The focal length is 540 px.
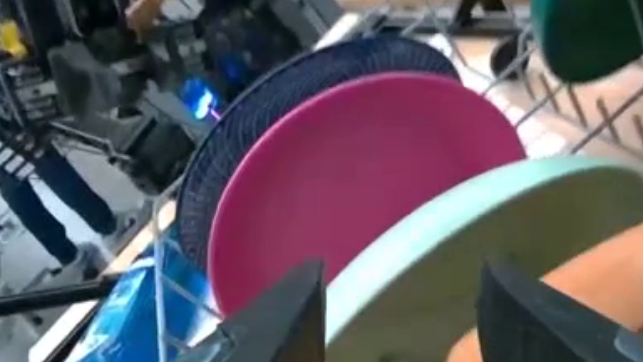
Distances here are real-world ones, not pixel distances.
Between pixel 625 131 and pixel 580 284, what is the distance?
0.359 meters

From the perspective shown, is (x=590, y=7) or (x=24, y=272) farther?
(x=24, y=272)

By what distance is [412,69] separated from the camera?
1.008ft

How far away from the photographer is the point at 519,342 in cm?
8.5

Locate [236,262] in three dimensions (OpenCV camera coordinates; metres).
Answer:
(-0.043, 0.042, 0.281)

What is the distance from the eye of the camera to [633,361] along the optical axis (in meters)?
0.062

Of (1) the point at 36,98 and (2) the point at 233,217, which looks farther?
(1) the point at 36,98

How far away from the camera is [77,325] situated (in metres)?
0.801

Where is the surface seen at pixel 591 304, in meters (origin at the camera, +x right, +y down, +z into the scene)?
(0.063, 0.029, 0.122)

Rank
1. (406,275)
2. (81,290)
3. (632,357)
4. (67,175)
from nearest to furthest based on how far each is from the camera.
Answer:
(632,357)
(406,275)
(81,290)
(67,175)

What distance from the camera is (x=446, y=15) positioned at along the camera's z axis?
2.380 ft

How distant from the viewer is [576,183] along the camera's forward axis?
0.169 metres

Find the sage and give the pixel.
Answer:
(491, 252)

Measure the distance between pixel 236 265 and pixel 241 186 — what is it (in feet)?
0.141

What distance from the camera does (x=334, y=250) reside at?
0.292m

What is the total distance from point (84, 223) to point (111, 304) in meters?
2.429

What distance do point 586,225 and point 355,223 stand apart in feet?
0.427

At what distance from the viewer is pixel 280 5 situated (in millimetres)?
2695
